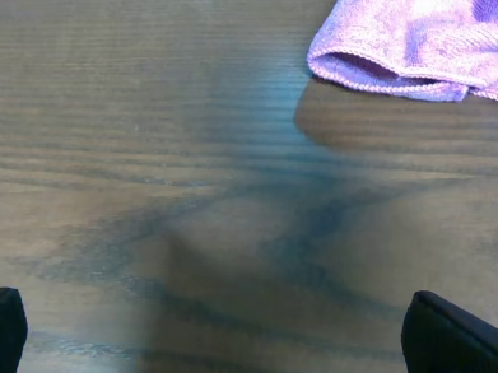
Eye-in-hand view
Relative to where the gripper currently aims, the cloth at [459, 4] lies 0.141 metres right and 0.052 metres up.
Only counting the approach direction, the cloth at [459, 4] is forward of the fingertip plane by 0.177 metres.
